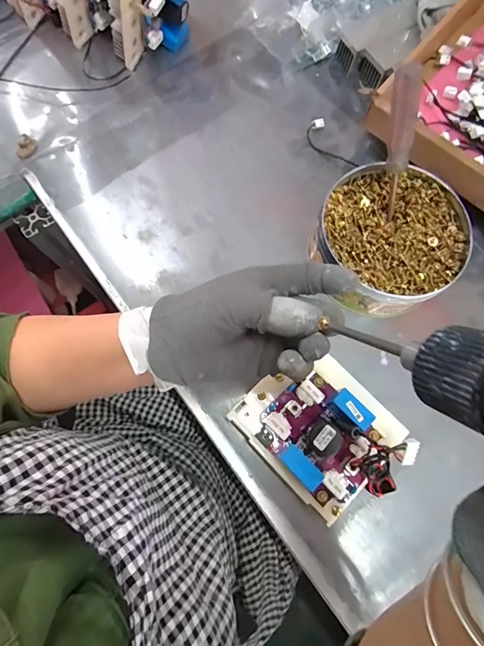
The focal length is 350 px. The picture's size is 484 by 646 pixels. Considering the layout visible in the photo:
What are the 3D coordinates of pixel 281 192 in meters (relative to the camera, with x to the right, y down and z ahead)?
(0.047, -0.156, 0.422)

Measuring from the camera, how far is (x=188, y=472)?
439 millimetres

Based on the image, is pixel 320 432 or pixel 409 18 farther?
pixel 409 18

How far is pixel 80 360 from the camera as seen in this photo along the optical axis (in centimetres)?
26.9

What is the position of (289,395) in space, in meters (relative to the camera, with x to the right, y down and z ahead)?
(0.043, 0.067, 0.323)

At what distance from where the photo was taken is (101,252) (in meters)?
0.39

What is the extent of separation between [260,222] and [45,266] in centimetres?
94.7

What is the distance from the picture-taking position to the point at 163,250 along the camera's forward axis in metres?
0.40

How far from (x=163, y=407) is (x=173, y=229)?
25.0 cm

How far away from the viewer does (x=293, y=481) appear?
307 mm

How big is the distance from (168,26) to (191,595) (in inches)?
23.94

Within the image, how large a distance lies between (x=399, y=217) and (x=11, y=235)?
107.0 centimetres

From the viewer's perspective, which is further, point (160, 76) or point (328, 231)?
point (160, 76)

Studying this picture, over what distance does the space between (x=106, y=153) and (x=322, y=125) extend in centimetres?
26.7

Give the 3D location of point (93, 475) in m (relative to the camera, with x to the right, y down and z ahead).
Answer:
(-0.106, 0.108, 0.250)

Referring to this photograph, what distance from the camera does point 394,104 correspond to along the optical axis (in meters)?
0.29

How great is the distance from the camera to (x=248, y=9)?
1.544 ft

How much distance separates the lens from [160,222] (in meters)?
0.40

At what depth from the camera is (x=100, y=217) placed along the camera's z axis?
40.3 cm

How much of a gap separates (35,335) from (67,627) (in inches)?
7.94

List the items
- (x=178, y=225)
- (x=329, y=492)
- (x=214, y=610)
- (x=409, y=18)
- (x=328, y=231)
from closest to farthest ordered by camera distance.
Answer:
(x=214, y=610)
(x=329, y=492)
(x=328, y=231)
(x=178, y=225)
(x=409, y=18)

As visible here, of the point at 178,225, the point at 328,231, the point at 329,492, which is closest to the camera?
the point at 329,492
